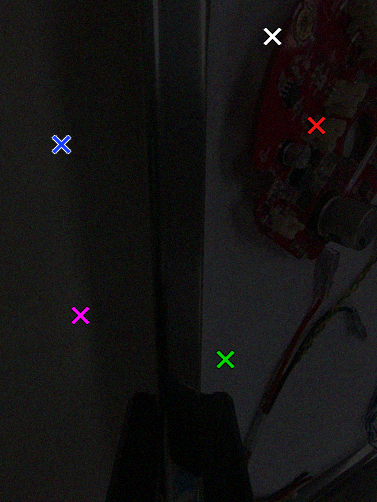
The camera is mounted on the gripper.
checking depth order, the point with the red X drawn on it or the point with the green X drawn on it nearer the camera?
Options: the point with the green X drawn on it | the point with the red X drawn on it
the point with the red X drawn on it
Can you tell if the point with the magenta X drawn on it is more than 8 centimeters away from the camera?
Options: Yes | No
Yes
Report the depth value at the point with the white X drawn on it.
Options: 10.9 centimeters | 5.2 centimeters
10.9 centimeters
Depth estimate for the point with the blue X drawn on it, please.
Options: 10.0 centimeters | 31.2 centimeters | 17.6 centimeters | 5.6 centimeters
10.0 centimeters
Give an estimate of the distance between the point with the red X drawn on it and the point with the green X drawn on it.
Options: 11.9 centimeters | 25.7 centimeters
11.9 centimeters
